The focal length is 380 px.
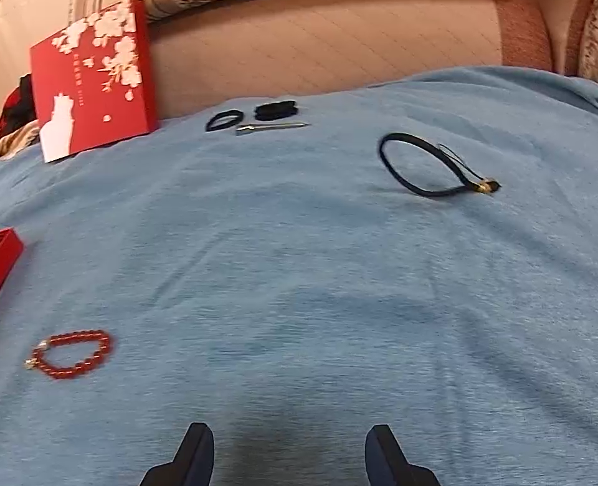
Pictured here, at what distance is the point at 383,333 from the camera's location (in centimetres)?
19.4

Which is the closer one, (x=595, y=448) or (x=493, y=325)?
(x=595, y=448)

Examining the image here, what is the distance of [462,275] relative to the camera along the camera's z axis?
21.4cm

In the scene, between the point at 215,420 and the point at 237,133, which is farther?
the point at 237,133

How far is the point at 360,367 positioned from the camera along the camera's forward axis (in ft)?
0.591

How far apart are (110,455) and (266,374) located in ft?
0.318

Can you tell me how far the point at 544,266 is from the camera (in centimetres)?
20.6

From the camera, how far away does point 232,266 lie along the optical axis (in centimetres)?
26.1

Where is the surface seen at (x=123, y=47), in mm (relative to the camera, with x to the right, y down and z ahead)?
(-254, -312, 484)

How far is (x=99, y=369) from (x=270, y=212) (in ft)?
0.558

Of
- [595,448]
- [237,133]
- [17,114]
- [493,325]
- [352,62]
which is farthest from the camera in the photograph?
[17,114]

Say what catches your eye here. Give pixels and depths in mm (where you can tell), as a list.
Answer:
- metal clip (269,126): 427 mm
- small black ring (223,121)
- red box lid (95,77): 506 mm

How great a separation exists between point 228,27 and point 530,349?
59.3 cm

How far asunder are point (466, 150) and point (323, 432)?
28.0 centimetres

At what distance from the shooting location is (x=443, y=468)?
130 mm

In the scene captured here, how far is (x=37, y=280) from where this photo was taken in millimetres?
307

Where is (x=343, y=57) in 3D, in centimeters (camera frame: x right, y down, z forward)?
(6.7, -29.0, 53.8)

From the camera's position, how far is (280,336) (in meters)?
0.205
